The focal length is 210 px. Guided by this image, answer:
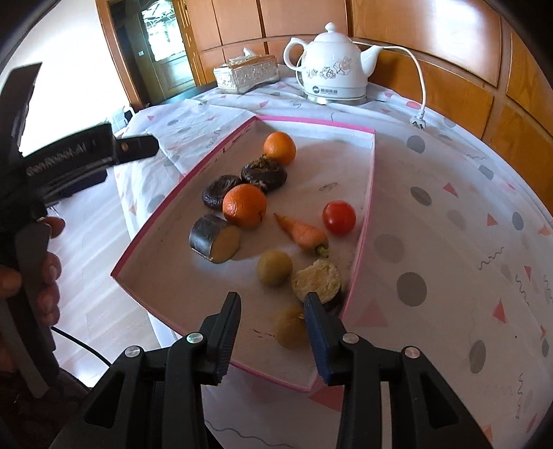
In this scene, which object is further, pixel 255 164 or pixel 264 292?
pixel 255 164

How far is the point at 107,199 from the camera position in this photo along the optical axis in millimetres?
1245

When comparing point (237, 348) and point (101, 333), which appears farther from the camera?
point (101, 333)

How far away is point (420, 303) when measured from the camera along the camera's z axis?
0.450 ft

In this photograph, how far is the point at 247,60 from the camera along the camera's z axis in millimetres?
443

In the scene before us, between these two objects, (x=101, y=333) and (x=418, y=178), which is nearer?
(x=418, y=178)

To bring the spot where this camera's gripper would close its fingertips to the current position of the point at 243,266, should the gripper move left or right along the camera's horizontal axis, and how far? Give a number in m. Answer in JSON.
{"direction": "left", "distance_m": 0.025}

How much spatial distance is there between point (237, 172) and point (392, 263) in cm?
20.1

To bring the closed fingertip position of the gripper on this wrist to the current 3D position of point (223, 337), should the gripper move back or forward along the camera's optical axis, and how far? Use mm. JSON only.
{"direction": "back", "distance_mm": 50}

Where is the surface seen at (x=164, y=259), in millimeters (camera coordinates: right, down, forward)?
(-106, 18, 189)

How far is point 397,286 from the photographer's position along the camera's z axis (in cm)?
14.9

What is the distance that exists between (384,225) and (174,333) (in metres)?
0.21

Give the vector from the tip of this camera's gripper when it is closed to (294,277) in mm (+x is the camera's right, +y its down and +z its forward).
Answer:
(14, -12, 11)

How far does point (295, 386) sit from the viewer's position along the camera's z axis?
3.74 inches

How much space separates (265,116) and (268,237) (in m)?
0.21

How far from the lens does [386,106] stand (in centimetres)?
35.5

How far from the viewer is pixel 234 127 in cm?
34.4

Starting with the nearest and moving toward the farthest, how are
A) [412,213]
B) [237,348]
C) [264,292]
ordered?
[237,348]
[264,292]
[412,213]

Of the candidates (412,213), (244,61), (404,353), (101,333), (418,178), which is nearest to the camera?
(404,353)

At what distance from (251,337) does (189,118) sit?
0.51 meters

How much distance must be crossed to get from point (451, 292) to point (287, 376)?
0.521ft

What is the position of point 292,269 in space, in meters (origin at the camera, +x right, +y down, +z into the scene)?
(0.016, 0.023, 0.165)

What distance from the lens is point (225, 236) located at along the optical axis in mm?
160

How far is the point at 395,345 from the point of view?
0.12 m

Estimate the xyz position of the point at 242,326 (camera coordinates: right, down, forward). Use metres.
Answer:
(-0.022, 0.062, 0.146)

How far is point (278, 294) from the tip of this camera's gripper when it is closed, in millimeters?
28

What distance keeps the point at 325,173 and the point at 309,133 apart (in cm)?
9.5
